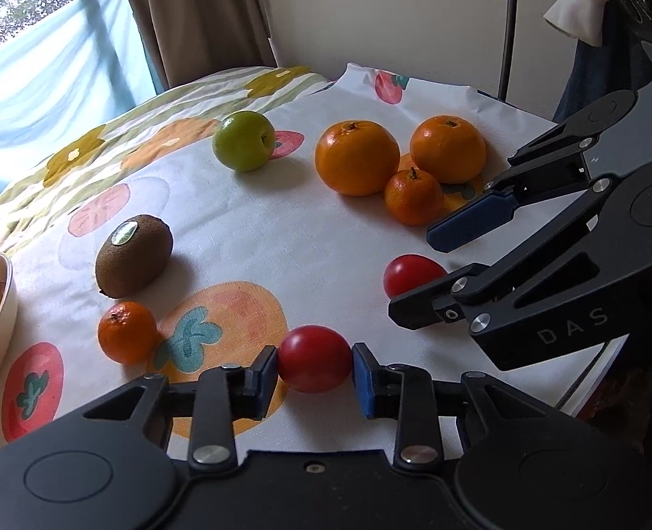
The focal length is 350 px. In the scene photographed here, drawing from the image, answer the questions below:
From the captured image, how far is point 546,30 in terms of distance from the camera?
479 mm

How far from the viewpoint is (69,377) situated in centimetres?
17.6

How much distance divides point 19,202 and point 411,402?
1281mm

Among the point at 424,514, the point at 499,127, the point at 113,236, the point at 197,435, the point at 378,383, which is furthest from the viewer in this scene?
the point at 499,127

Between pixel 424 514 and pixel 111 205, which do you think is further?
pixel 111 205

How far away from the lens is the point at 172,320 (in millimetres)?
198

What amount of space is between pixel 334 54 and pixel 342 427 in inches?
47.37

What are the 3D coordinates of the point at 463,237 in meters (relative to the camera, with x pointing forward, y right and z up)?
(0.169, 0.070, 0.014)

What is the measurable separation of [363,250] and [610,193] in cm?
15.1

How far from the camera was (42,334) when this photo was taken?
0.202 metres

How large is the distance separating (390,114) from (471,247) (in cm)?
20.1

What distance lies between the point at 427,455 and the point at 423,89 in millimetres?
322

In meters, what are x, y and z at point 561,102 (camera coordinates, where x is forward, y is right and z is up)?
(0.353, 0.314, 0.218)

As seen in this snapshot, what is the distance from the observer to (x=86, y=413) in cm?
6.7

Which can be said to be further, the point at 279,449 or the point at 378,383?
the point at 279,449

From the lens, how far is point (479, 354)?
0.524 ft

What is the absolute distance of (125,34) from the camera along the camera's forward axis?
3.584 feet

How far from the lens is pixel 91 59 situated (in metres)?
1.059

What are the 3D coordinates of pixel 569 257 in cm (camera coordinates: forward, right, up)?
(8.1, 6.8, 0.3)

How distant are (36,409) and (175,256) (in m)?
0.153

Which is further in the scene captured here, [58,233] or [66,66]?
[66,66]

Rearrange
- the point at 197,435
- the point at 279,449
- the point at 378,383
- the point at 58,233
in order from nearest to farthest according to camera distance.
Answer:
1. the point at 197,435
2. the point at 378,383
3. the point at 279,449
4. the point at 58,233

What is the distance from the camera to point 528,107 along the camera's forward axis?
628 mm
